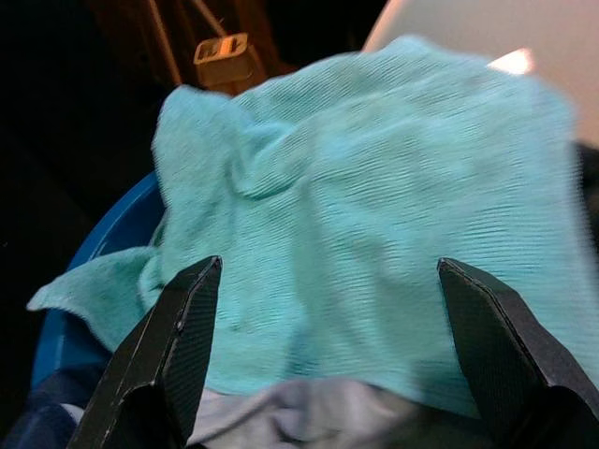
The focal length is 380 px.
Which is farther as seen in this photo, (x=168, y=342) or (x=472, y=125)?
(x=472, y=125)

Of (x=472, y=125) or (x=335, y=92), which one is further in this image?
(x=335, y=92)

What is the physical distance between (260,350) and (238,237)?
7.2cm

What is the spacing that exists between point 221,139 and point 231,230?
6.2 cm

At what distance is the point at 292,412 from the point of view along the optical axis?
14.6 centimetres

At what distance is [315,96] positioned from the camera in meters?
0.24

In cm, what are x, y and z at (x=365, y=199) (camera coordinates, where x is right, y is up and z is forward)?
(2.9, 0.9, 16.8)

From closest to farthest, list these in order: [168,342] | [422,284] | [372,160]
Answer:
1. [168,342]
2. [422,284]
3. [372,160]

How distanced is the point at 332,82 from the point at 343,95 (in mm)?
12

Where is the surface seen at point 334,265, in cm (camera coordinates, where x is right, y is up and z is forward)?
(1.5, -1.9, 16.2)

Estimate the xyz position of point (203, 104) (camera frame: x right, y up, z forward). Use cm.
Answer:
(-6.3, 7.7, 25.2)

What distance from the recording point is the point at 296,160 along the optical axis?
22.0 centimetres

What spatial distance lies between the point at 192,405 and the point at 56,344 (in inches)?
6.26

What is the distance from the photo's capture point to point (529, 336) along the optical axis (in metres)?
0.07

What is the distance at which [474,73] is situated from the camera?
17.5cm

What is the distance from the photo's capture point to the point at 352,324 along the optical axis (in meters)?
0.15

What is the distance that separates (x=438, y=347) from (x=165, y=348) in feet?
0.27

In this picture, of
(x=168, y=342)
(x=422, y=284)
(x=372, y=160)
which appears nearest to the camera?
(x=168, y=342)

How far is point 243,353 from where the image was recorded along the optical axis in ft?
0.63

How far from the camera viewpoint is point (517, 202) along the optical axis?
125mm

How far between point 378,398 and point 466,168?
8.8cm

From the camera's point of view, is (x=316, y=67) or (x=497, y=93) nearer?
(x=497, y=93)

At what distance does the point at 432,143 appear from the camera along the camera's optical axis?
157mm
